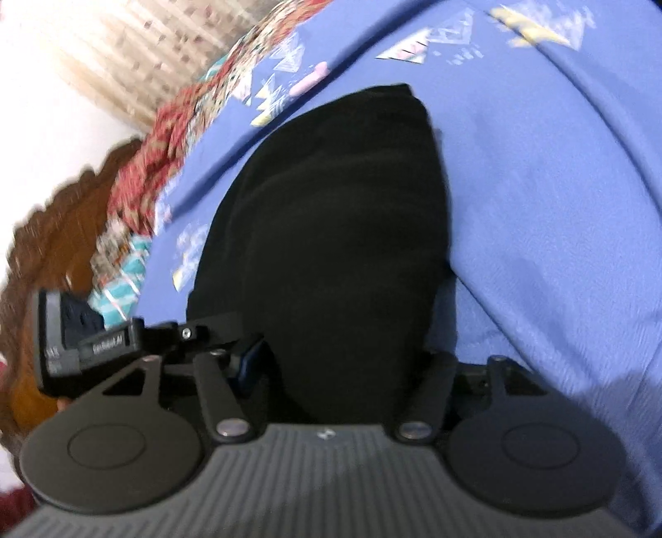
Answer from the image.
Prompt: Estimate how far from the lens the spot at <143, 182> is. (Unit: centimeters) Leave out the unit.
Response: 91.4

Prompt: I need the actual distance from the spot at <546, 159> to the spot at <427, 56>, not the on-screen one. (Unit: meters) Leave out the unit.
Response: 0.213

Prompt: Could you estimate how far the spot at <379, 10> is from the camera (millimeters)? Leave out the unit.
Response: 345

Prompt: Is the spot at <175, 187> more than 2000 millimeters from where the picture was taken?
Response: no

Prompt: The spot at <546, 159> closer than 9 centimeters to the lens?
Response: no

